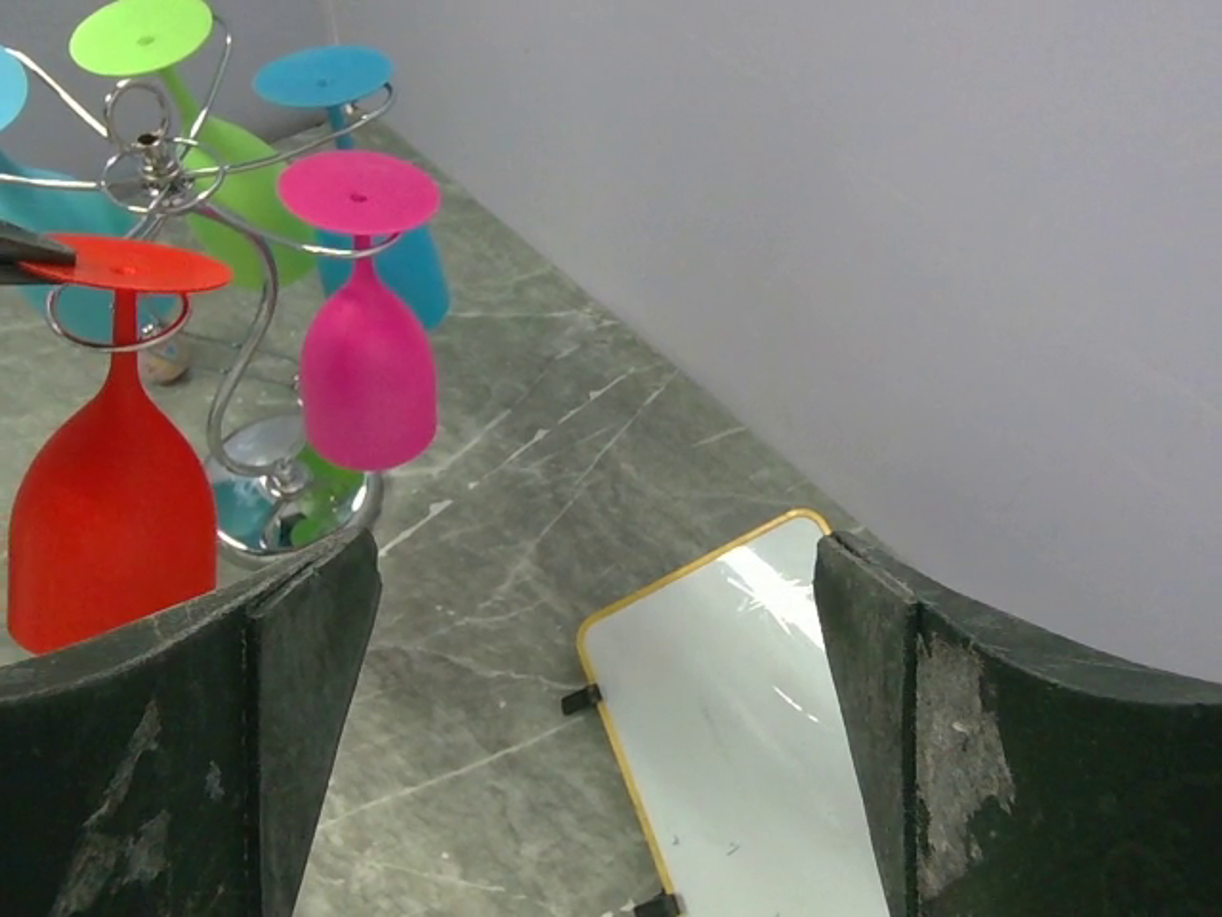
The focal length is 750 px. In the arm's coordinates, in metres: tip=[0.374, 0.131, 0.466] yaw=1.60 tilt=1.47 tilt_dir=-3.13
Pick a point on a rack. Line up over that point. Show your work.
Rack: at (157, 169)
Spot straight below the gripper: (515, 830)
Offset right in the picture ≈ -0.210 m
Offset up in the picture ≈ 0.250 m
Picture right, in the arm's axes = (cos(yaw), sin(yaw)) = (cos(1.60), sin(1.60)) = (-0.029, 1.000)
Picture up, in the arm's axes = (-sin(yaw), cos(yaw)) = (-1.000, -0.029)
Move = offset right × picture right + offset up × picture up = -0.210 × (-0.029, 1.000) + 0.250 × (-1.000, -0.029) = (-0.244, -0.217) m
Goal = tip + move = (0.374, 0.131) + (-0.244, -0.217) = (0.130, -0.086) m
Distance to move = √((-0.244)² + (-0.217)²) = 0.327 m
Lined up before the move (within 0.02 m)? 0.327 ≥ 0.02, so no
